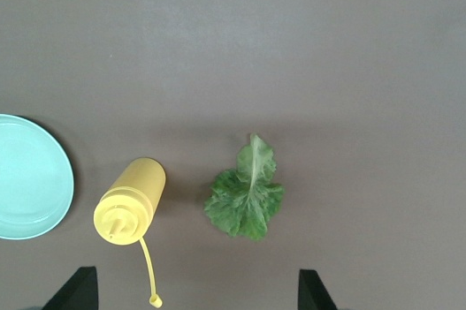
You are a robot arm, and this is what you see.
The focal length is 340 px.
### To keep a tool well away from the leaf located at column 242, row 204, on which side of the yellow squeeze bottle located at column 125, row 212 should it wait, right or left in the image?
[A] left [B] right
[A] left

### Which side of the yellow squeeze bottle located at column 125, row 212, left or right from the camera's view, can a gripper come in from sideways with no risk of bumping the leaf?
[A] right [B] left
[B] left

